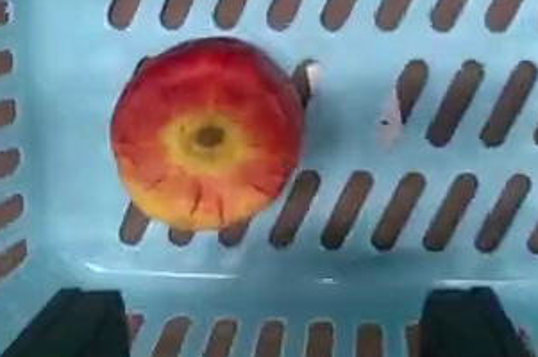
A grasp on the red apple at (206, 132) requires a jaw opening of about seven centimetres.
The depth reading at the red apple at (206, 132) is twenty-three centimetres.
